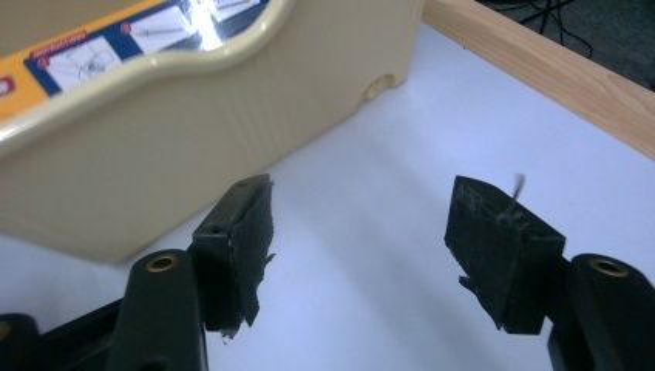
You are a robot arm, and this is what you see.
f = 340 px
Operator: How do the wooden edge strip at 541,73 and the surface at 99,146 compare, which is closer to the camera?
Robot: the surface at 99,146
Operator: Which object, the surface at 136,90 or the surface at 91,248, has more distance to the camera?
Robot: the surface at 91,248
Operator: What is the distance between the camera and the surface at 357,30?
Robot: 24.3 cm
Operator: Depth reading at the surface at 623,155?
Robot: 28.4 cm
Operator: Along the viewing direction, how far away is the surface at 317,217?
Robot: 28.3 cm
